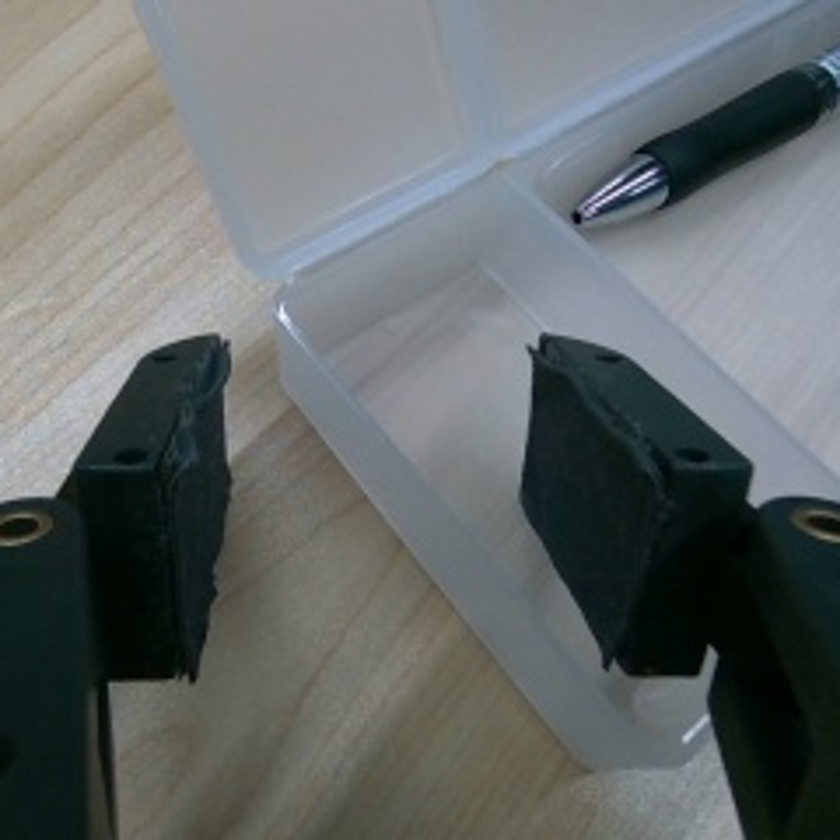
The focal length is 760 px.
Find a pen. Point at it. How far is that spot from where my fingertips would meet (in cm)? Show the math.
Where the fingertips would meet: pixel (397, 433), depth ≈ 11.2 cm
Pen: pixel (778, 110), depth ≈ 13.3 cm
Ahead = object depth - fingertip depth = 13.3 - 11.2 = 2.1 cm
Right of the fingertips ≈ 6.9 cm
Down from the fingertips ≈ -5.7 cm
Distance = √(ahead² + right² + down²) = √(2.1² + 6.9² + (-5.7)²) = 9.2 cm
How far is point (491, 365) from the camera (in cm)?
11.8
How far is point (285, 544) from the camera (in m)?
0.104
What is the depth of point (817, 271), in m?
0.130
